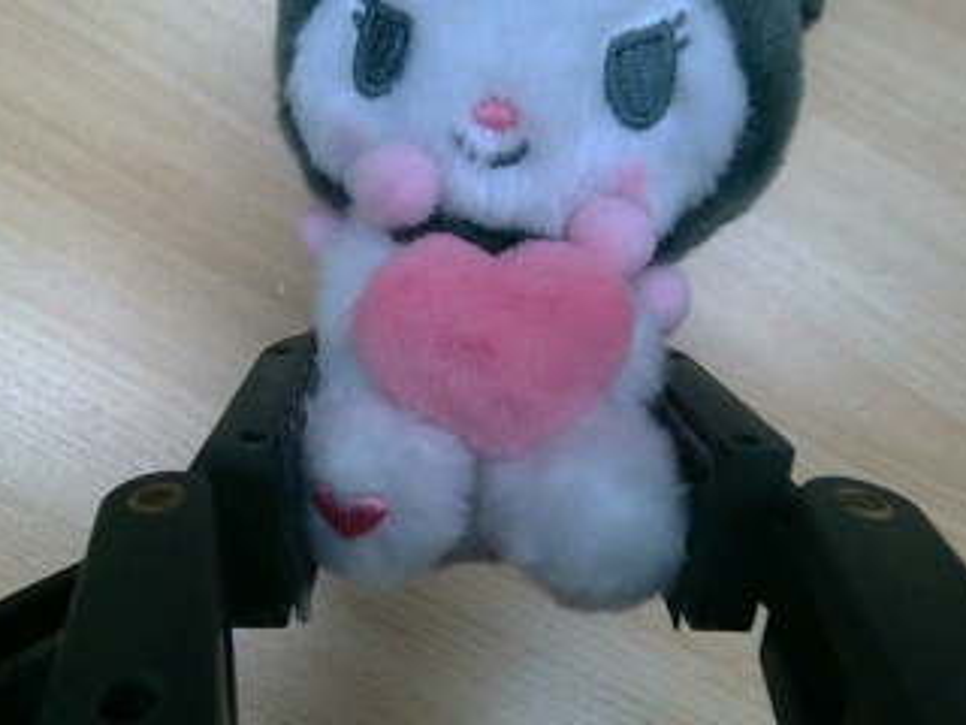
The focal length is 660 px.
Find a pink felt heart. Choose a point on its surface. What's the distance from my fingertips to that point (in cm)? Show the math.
Where the fingertips would meet: at (467, 400), depth ≈ 11.2 cm
Pink felt heart: at (493, 336), depth ≈ 6.1 cm
Forward = object depth - fingertip depth = 6.1 - 11.2 = -5.1 cm
Right of the fingertips ≈ -0.2 cm
Down from the fingertips ≈ -0.9 cm
Distance = sqrt(forward^2 + right^2 + down^2) = sqrt((-5.1)^2 + (-0.2)^2 + (-0.9)^2) = 5.2 cm
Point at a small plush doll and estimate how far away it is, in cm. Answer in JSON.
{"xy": [535, 140], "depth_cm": 6.5}
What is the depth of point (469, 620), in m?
0.144
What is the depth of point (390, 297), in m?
0.063
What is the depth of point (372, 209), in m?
0.068
